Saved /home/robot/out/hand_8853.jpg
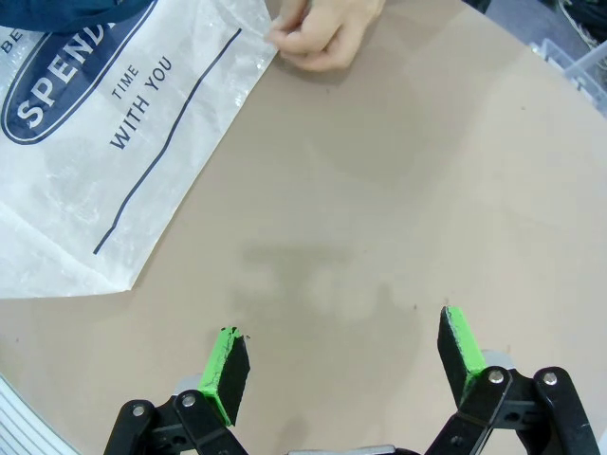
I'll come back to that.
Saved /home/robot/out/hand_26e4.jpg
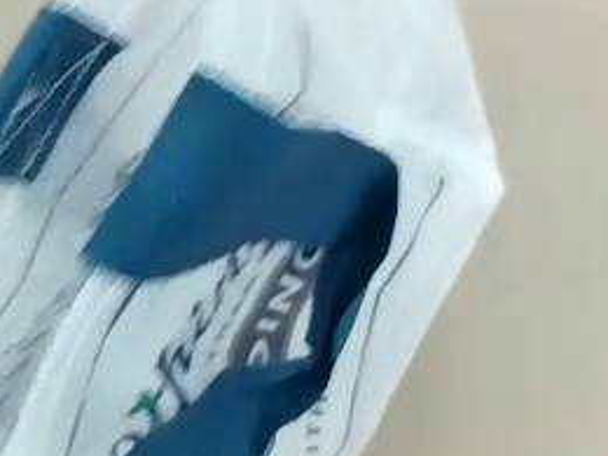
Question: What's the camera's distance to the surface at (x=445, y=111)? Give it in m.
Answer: 0.395

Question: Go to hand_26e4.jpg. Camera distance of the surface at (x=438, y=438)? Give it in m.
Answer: 0.418

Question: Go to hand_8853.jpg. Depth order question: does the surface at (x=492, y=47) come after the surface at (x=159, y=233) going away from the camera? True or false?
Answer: True.

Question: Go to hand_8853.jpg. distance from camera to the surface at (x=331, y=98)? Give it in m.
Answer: 0.266

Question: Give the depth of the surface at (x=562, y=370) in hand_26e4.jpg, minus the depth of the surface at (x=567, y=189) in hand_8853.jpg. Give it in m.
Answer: 0.146

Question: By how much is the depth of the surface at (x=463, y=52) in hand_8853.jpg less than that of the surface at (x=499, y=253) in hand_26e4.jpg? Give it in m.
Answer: 0.124

